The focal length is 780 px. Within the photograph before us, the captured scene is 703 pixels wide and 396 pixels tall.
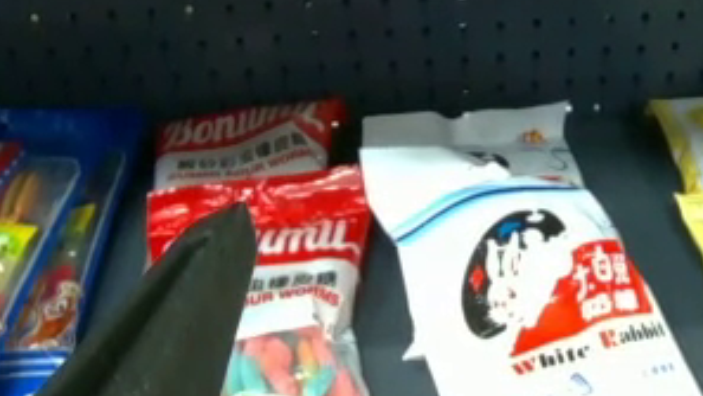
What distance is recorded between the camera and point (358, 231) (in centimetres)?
43.2

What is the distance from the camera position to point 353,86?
0.528 metres

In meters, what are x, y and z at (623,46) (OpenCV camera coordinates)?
(0.177, -0.100, 0.493)

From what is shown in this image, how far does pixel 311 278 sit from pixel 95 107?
0.223 m

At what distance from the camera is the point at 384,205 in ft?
1.295

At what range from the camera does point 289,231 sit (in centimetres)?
43.3

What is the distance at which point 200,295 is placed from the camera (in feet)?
0.353

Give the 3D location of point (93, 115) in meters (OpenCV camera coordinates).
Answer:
(-0.160, -0.051, 0.540)

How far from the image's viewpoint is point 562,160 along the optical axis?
47.8cm

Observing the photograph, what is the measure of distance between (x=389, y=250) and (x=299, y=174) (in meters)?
0.067

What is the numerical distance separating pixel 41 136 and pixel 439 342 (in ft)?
0.971

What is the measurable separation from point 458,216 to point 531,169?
0.099 m

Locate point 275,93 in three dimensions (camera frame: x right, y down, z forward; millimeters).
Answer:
(-47, -67, 537)

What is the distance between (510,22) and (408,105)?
0.293 ft

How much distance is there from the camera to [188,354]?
103 millimetres

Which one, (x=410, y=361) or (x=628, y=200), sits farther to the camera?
(x=628, y=200)

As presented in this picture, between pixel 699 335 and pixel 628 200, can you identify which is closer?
pixel 699 335

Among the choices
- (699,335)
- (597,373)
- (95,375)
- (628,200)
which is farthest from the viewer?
(628,200)

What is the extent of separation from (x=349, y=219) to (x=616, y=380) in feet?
0.565

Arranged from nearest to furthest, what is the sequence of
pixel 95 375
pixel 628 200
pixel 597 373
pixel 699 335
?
pixel 95 375 < pixel 597 373 < pixel 699 335 < pixel 628 200

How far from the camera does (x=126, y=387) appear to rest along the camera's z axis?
92mm

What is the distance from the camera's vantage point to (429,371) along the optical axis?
15.46 inches
